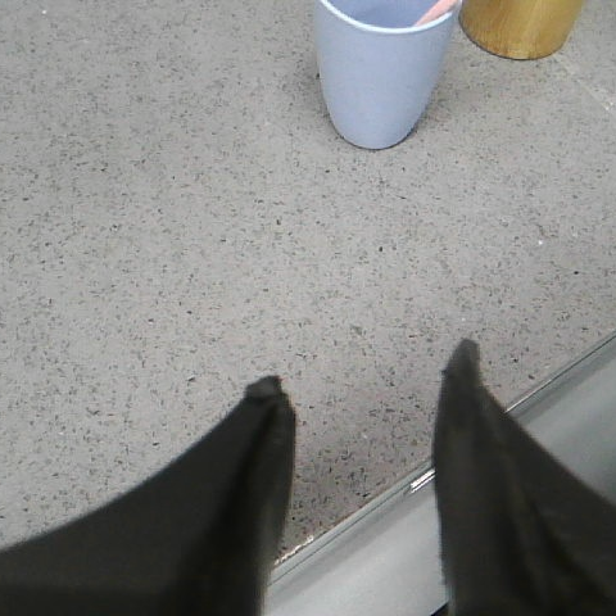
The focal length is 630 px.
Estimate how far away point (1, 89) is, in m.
0.397
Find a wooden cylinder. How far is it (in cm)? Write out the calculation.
Pixel: (513, 28)
Edges: (463, 29), (570, 29)
Size in pixels = 570 - 463 = 107 px
Physical size: about 7.2 cm
Depth = focal length * physical size / size in pixels = 630 * 7.2 / 107 = 42.4 cm
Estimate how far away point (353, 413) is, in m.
0.322
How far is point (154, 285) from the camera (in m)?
0.345
